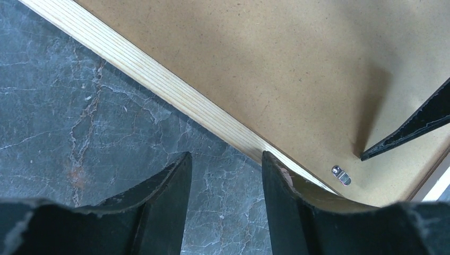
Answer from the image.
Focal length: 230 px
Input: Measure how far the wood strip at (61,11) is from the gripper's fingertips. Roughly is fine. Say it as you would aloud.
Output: Twelve centimetres
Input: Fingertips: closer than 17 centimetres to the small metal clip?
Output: Yes
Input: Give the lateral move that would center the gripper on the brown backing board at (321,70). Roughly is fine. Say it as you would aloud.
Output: Seven centimetres to the right
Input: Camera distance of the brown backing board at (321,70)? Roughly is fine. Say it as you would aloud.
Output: Sixteen centimetres
